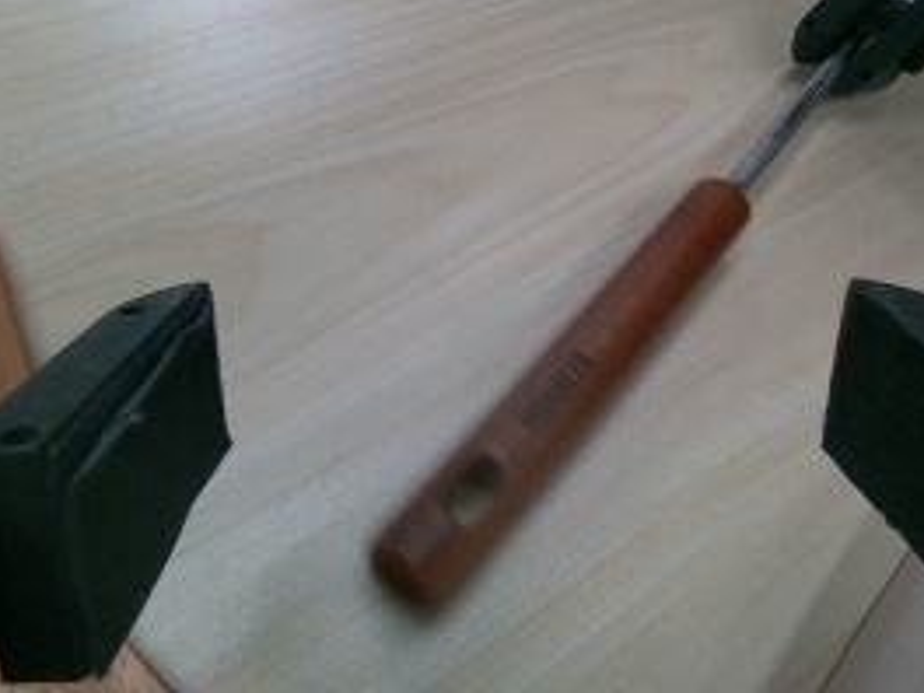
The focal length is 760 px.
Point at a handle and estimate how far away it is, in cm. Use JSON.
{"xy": [449, 526], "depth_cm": 14.8}
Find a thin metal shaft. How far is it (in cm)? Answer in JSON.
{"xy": [768, 145], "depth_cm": 22.8}
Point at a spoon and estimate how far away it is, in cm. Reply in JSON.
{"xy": [922, 649], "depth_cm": 15.5}
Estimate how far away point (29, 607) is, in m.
0.065
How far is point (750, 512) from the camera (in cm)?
16.7
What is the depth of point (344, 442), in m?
0.163
